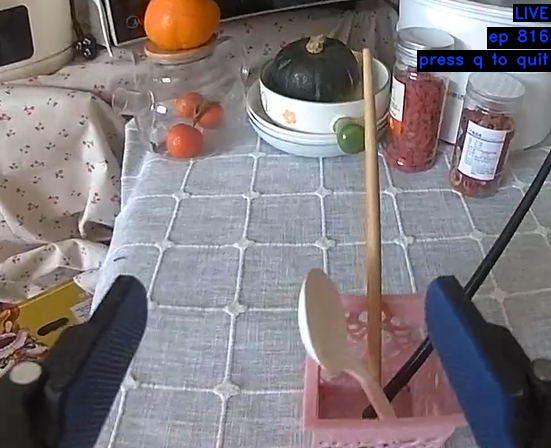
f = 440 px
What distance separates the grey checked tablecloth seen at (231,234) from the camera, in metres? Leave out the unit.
0.398
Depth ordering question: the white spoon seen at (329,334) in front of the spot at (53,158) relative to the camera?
yes
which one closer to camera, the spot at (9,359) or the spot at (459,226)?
spot at (459,226)
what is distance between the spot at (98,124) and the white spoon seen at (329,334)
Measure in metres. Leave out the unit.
0.442
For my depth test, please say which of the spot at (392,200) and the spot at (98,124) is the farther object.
spot at (98,124)
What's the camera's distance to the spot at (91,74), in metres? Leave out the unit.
0.508
